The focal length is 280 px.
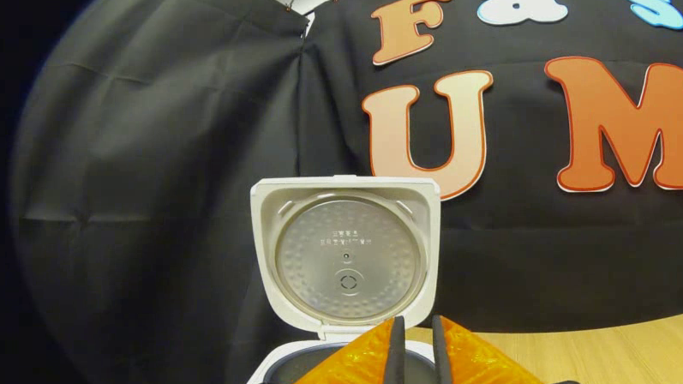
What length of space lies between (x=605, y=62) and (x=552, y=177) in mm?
318

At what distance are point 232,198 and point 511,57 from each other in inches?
31.59

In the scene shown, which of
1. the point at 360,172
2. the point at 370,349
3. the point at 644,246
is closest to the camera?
the point at 370,349

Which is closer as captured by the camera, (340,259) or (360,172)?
(340,259)

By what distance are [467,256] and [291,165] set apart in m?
0.619

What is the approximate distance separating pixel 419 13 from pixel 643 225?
2.869 ft

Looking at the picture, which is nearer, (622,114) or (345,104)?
(622,114)

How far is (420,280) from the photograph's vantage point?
34.8 centimetres

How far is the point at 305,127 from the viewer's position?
3.048 feet

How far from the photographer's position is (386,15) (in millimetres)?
750

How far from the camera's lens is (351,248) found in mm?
357

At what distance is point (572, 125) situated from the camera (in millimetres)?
358

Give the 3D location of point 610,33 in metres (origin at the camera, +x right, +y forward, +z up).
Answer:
(0.528, 0.270, 0.414)

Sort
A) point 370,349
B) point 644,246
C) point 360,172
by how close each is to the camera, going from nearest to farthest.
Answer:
point 370,349 → point 644,246 → point 360,172

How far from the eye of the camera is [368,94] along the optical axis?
727mm

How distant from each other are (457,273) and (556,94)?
0.488 metres

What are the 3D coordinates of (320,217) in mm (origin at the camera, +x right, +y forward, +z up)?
(-27, 354, -37)

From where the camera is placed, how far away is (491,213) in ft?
1.587

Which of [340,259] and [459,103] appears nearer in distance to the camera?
[340,259]

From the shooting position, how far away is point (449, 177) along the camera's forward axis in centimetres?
53.3

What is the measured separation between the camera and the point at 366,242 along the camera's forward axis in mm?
354

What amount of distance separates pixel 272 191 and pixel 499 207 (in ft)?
1.370

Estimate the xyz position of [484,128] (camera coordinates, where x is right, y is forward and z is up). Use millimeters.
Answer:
(282, 485, 152)
